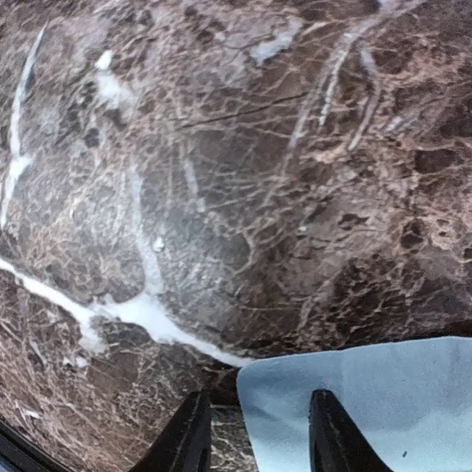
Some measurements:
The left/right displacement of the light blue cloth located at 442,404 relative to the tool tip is 55 mm right.
